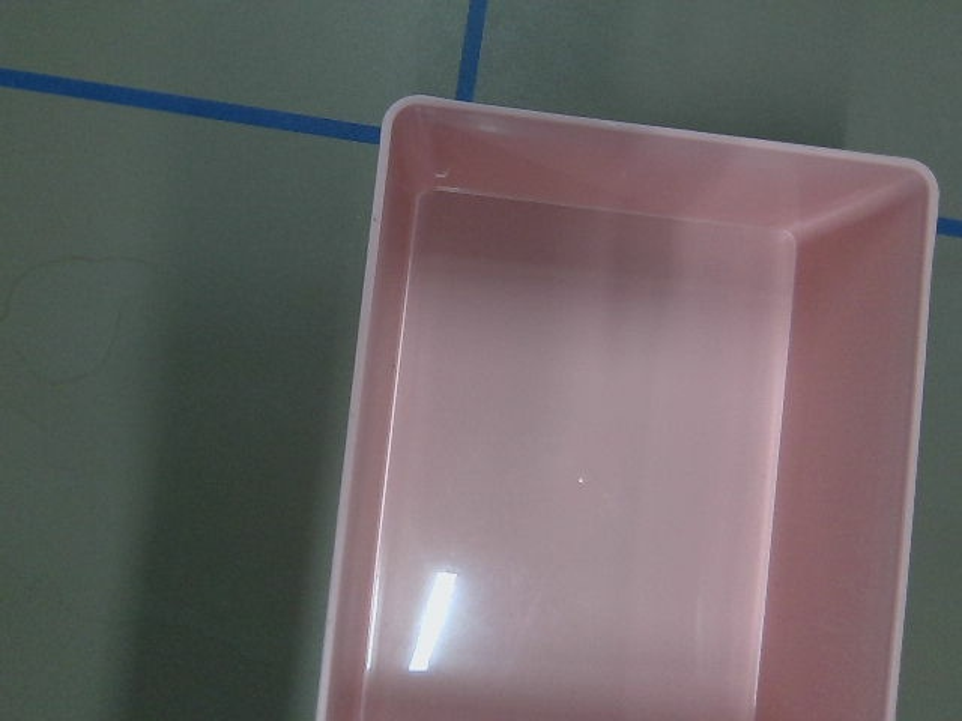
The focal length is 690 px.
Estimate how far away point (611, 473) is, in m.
0.39
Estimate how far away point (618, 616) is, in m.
0.39
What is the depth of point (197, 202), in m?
0.39
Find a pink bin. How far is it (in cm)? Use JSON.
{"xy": [629, 464], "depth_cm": 39.1}
